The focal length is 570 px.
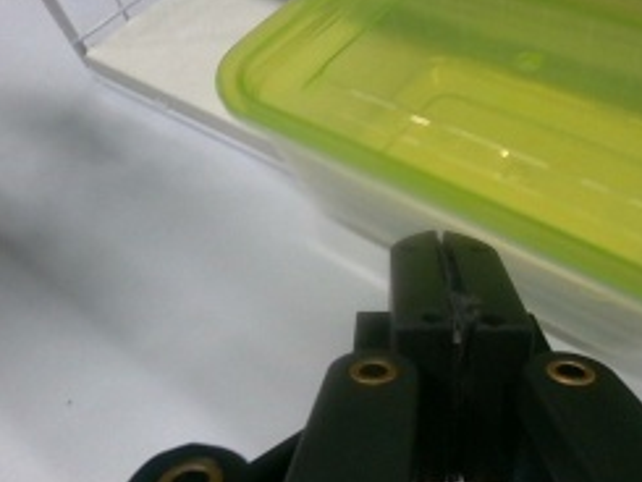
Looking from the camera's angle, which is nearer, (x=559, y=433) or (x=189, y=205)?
(x=559, y=433)

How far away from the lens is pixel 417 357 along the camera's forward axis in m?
0.078

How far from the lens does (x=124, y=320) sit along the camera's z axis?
20.0 cm

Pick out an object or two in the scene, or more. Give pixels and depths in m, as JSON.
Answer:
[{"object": "green box", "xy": [562, 111], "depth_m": 0.193}]

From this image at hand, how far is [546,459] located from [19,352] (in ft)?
0.614

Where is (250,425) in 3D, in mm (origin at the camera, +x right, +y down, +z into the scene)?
(-20, 54, 168)

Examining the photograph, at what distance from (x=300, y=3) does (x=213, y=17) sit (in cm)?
11.2

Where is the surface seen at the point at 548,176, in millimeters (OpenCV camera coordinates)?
(75, -21, 180)

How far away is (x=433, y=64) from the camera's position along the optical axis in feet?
0.697

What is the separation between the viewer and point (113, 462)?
170 millimetres

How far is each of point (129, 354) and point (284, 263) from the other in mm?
58

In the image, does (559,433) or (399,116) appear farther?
(399,116)

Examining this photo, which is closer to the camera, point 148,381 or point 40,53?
point 148,381

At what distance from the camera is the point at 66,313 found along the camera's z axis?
20.7 cm

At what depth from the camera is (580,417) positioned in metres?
0.062

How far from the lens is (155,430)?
0.173 m

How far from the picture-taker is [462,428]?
79 millimetres

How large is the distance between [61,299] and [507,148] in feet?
0.541
